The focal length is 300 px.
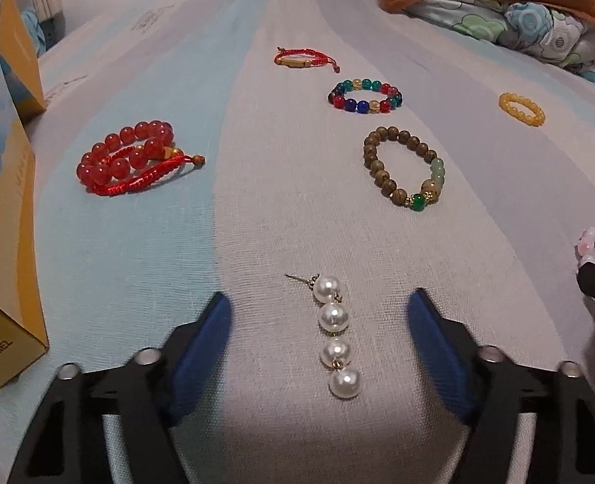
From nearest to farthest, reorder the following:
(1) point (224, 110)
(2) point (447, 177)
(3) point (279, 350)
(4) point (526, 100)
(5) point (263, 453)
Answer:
(5) point (263, 453), (3) point (279, 350), (2) point (447, 177), (1) point (224, 110), (4) point (526, 100)

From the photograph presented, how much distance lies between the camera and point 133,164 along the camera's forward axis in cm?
17.2

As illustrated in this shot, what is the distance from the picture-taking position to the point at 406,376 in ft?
0.329

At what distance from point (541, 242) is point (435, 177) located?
0.254 feet

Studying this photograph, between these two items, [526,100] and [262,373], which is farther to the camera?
[526,100]

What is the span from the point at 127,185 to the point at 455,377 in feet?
0.624

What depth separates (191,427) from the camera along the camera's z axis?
0.298 ft

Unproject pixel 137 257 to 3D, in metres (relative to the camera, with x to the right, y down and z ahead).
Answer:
(-0.081, 0.009, 0.137)

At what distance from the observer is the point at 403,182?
0.164 m

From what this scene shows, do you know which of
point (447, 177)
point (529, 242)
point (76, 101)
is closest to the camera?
point (529, 242)

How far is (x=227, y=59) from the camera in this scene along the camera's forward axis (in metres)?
0.332

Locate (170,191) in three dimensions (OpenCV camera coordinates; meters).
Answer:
(-0.074, -0.028, 0.164)

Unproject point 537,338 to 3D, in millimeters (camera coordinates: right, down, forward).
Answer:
(109, 47, 101)

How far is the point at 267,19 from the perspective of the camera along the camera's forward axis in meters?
0.539

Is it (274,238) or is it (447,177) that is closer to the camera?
(274,238)

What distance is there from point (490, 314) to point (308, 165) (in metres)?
0.128

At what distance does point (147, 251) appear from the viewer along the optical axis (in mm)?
139

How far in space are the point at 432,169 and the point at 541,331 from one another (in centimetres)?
11.4

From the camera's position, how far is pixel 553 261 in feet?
0.409

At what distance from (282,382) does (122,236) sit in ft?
0.370

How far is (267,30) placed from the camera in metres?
0.463

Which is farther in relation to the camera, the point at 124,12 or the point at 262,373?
the point at 124,12

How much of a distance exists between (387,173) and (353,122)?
6.8 centimetres
